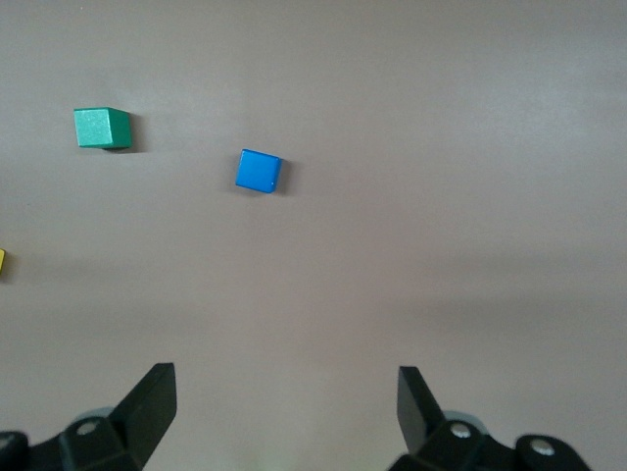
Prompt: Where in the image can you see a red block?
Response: Not in frame.

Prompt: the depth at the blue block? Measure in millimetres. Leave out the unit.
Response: 505

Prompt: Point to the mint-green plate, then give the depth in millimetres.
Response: No mint-green plate in this image.

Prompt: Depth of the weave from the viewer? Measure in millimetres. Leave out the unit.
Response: No weave visible.

